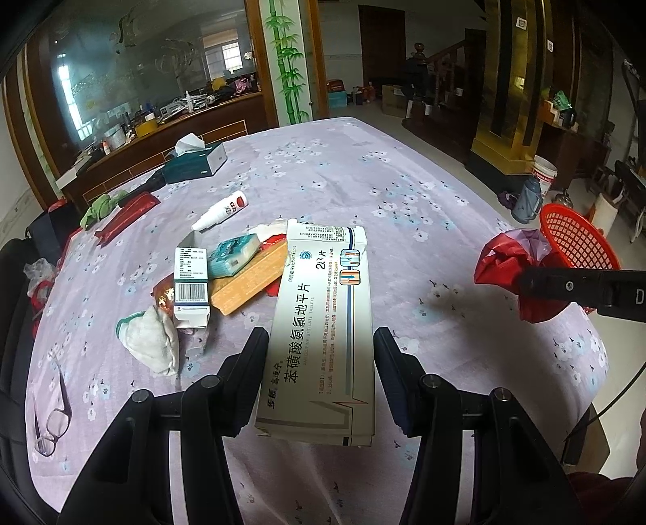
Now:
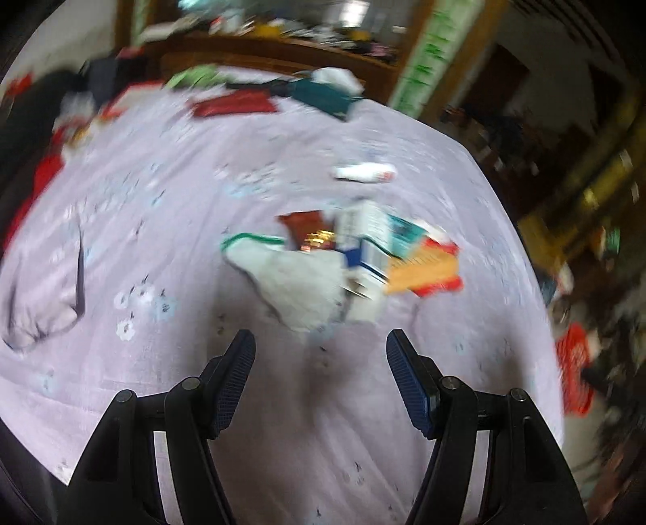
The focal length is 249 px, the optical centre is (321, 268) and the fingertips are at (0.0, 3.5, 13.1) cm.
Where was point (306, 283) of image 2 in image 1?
[140, 338]
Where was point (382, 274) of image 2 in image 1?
[199, 302]
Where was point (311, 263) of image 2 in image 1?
[136, 323]
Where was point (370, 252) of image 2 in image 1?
[182, 290]
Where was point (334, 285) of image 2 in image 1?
[155, 330]
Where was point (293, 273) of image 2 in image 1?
[133, 335]
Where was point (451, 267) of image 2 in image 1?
[282, 253]
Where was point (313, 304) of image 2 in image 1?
[150, 351]
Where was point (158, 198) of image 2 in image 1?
[91, 319]
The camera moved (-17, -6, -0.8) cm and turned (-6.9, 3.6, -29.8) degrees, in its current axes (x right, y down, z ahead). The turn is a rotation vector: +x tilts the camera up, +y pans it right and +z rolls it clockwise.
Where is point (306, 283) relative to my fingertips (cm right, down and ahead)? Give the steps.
In image 1: (140, 338)
Lens distortion: too large to triangulate
Depth by eye ~ 17.8 cm
Right of the camera = (x - centre x) * depth / focal length = (306 - 321) * 17.8 / 249 = -1.1 cm
Down from the camera = (y - centre y) * depth / focal length = (283 - 268) * 17.8 / 249 = 1.1 cm
Offset = (right, down, depth) - fingertips = (-1.1, 1.1, 17.8) - (0.0, 3.5, 13.1) = (-1.1, -2.4, 4.7) cm
Between the fingers? no
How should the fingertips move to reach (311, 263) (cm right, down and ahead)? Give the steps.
In image 1: (136, 323)
Lens distortion: too large to triangulate
Depth by eye ~ 17.9 cm
Right of the camera = (x - centre x) * depth / focal length = (311 - 321) * 17.9 / 249 = -0.7 cm
Down from the camera = (y - centre y) * depth / focal length = (263 - 268) * 17.9 / 249 = -0.4 cm
Offset = (right, down, depth) - fingertips = (-0.7, -0.4, 17.9) - (0.0, 3.5, 13.1) = (-0.7, -3.9, 4.8) cm
Between the fingers? no
